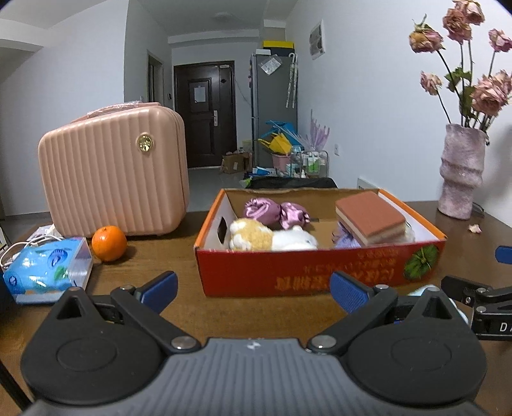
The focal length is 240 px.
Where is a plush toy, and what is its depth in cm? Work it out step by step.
Position in the image: (249, 234)
Edge pixels: (231, 234), (312, 236)
Span in pixels = √((312 − 231)² + (236 − 234)²) = 81 px
Real span ≈ 11.3 cm
Depth = focal length × real span ÷ span in pixels = 240 × 11.3 ÷ 81 = 33.5 cm
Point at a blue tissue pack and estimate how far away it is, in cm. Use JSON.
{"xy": [66, 272], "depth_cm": 23.5}
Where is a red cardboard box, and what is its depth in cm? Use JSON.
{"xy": [230, 273], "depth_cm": 26.5}
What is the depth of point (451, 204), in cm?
47.6
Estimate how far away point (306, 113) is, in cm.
247.9
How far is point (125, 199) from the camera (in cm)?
38.3
